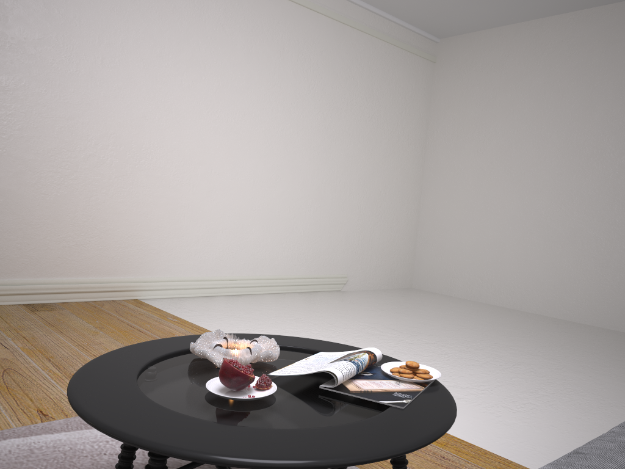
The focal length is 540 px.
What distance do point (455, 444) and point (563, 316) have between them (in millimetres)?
3946

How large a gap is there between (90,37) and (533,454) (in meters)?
4.05

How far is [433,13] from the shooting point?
6.08 m

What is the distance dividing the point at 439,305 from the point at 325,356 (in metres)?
4.37

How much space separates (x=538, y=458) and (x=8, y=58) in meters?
4.05

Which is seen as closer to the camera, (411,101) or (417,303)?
(417,303)

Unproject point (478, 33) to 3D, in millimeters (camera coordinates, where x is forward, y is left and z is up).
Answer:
(6492, -1736, 2415)

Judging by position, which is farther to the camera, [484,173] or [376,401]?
[484,173]

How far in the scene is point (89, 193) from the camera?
4200 mm

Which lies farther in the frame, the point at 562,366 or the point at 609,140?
the point at 609,140

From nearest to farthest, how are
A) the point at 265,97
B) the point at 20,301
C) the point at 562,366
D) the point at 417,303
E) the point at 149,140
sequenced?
1. the point at 562,366
2. the point at 20,301
3. the point at 149,140
4. the point at 265,97
5. the point at 417,303

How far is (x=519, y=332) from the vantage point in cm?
470

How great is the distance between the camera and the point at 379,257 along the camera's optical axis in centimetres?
658

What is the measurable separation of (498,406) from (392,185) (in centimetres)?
417

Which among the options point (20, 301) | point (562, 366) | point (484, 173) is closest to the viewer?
point (562, 366)

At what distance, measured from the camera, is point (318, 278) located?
5909 mm

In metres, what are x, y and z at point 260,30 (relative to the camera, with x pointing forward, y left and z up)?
(5.12, 0.70, 1.94)

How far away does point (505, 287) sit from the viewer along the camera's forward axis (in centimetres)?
611

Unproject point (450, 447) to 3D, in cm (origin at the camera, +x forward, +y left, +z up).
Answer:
(213, -46, -84)

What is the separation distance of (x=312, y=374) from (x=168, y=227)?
11.5 ft

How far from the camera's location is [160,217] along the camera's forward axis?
461cm

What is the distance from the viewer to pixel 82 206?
4174 millimetres

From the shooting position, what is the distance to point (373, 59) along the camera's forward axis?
618cm
